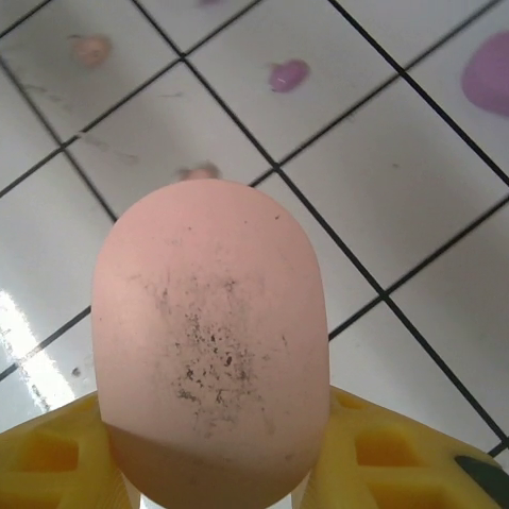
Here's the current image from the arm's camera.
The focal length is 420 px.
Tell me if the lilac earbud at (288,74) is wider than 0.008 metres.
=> yes
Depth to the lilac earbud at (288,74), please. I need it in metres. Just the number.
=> 0.262
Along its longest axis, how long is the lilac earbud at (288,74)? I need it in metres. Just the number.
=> 0.029
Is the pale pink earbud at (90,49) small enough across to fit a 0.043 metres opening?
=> yes
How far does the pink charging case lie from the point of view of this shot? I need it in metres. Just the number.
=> 0.068
